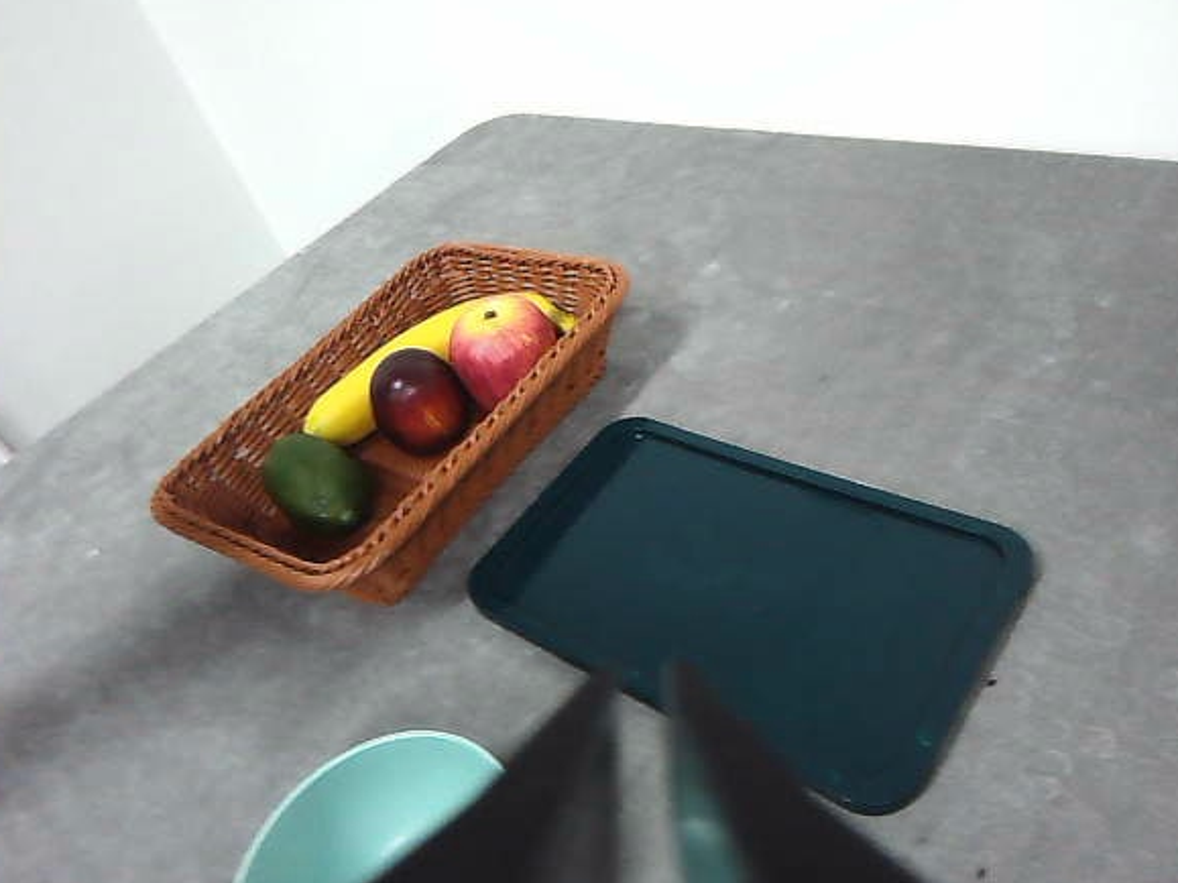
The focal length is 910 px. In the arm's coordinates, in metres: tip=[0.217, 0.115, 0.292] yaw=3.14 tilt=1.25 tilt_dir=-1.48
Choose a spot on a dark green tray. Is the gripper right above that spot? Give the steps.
Dark green tray: at (766, 599)
Spot straight below the gripper: below the image
Gap right in the image ≈ -0.004 m
Gap up in the image ≈ 0.241 m
Image right, in the arm's axes = (cos(yaw), sin(yaw)) = (cos(3.14), sin(3.14)) = (-1.000, 0.002)
Image up, in the arm's axes = (-sin(yaw), cos(yaw)) = (-0.002, -1.000)
Move = gap right * image right + gap up * image up = -0.004 * (-1.000, 0.002) + 0.241 * (-0.002, -1.000) = (0.004, -0.241) m
Target = tip + move = (0.217, 0.115) + (0.004, -0.241) = (0.221, -0.126) m
Distance to move = sqrt(0.004^2 + (-0.241)^2) = 0.241 m
Lined up (within 0.02 m)? 0.241 >= 0.02, so no
